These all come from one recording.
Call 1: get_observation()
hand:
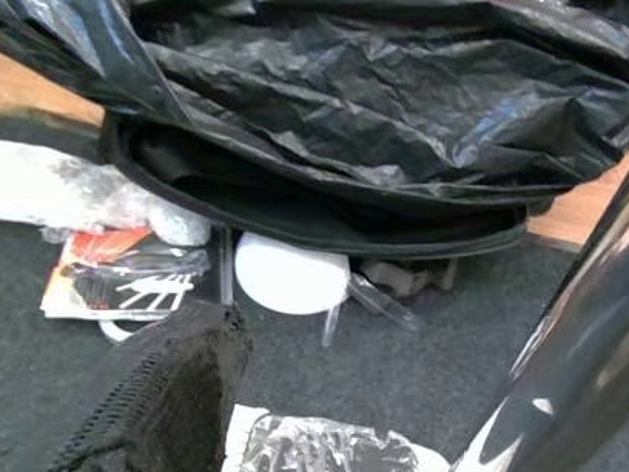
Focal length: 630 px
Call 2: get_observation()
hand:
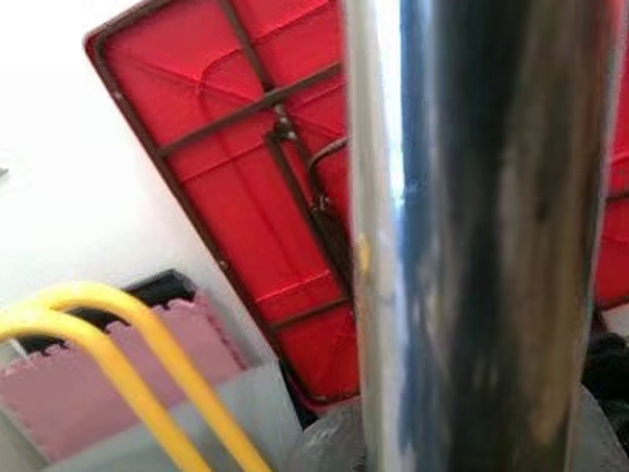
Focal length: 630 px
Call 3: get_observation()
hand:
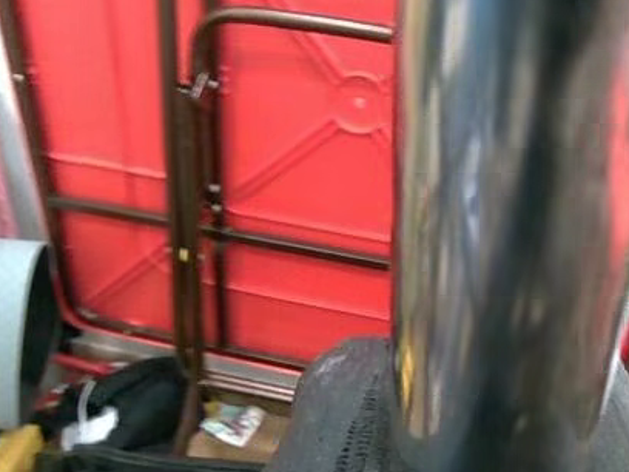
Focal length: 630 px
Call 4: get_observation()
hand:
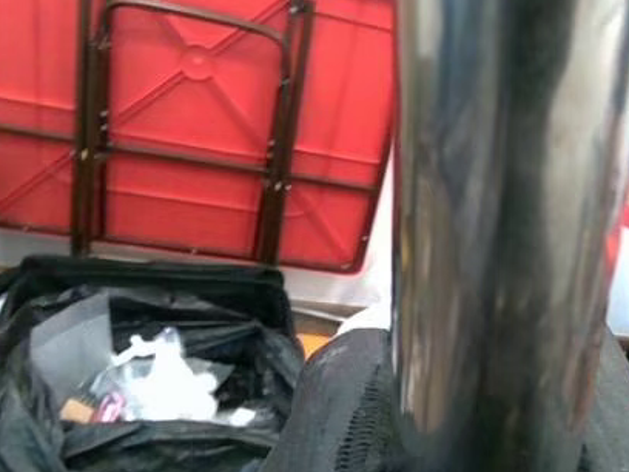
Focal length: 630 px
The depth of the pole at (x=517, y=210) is 5.2 cm.
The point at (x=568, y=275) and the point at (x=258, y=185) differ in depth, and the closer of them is the point at (x=568, y=275).
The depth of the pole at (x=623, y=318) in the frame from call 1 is 6.8 cm.
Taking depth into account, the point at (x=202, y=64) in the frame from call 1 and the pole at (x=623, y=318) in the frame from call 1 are 37.6 cm apart.
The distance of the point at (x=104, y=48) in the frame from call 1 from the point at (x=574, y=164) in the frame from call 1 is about 30.6 cm.
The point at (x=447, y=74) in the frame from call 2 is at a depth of 5.0 cm.
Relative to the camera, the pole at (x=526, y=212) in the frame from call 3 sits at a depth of 4.9 cm.
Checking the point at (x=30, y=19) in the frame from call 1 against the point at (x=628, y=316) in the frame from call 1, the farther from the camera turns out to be the point at (x=30, y=19) in the frame from call 1.
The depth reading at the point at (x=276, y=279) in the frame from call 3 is 87.3 cm.
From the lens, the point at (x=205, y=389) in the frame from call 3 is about 95.1 cm away.
